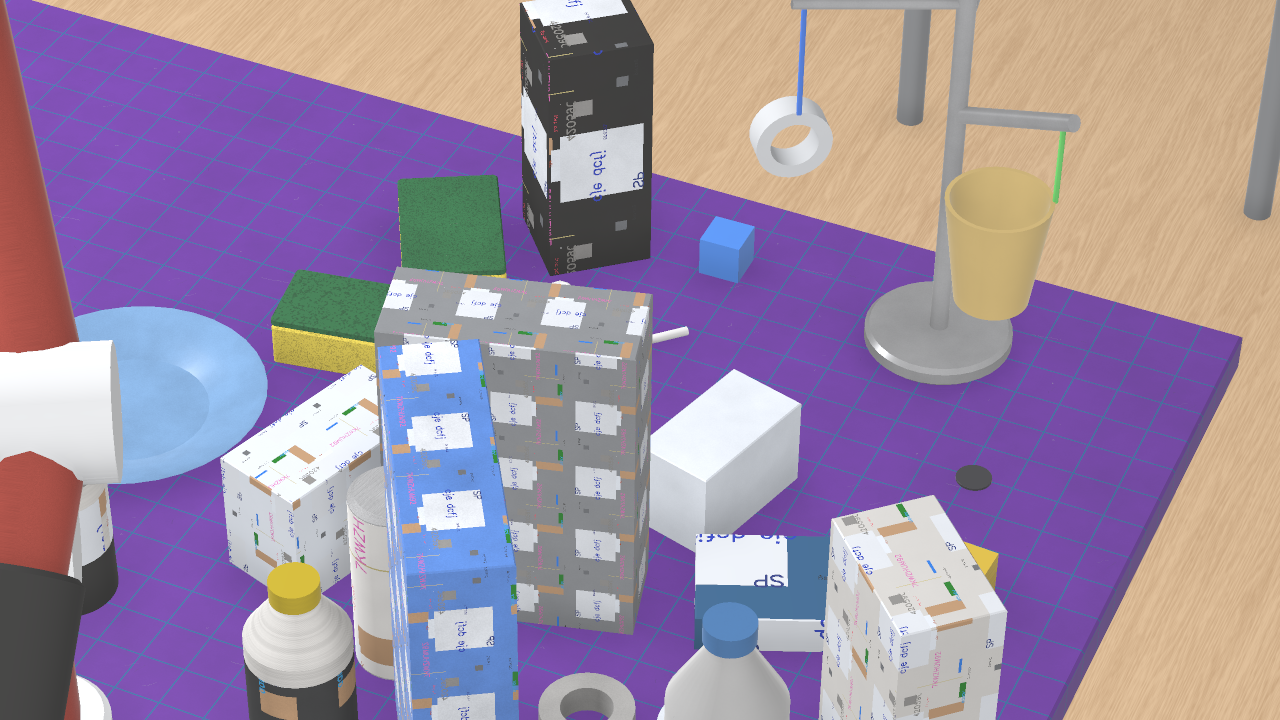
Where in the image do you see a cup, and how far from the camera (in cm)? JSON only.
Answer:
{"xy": [996, 239], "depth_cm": 211.0}

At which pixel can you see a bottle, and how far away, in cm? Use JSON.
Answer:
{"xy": [299, 651], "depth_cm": 190.7}

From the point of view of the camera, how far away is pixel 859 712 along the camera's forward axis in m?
1.931

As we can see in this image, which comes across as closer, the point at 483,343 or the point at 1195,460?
the point at 483,343

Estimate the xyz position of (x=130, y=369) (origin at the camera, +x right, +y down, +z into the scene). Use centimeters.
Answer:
(-34.1, 0.6, 225.1)

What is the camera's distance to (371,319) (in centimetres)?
224.0

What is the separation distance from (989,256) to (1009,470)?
6.05 inches

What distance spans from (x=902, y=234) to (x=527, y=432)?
1.474 m

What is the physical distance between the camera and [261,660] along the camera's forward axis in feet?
6.273

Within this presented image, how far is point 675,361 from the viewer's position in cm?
227.0

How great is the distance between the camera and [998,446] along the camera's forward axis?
2.207 metres

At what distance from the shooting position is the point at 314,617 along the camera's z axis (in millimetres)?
1909

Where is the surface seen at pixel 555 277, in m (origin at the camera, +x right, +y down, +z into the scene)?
(-0.059, -0.057, 2.339)

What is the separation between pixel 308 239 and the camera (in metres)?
2.370

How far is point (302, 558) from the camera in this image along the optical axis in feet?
6.754

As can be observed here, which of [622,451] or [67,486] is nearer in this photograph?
[67,486]

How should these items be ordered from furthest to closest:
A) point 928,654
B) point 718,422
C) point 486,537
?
point 718,422, point 928,654, point 486,537

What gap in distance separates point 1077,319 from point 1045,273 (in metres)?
1.052

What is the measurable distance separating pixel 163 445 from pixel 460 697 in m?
0.493
